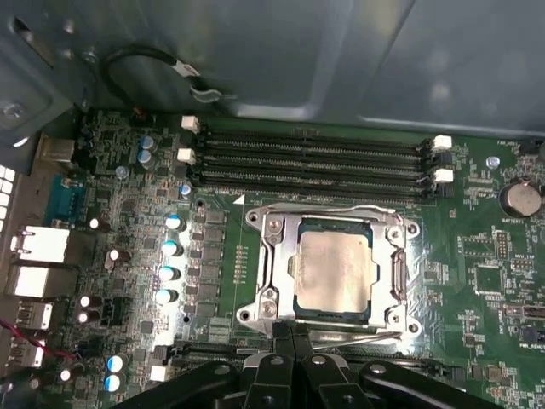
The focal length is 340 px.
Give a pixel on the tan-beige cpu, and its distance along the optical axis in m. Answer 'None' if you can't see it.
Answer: (335, 269), 0.186m
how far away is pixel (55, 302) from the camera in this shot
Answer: 0.174m.
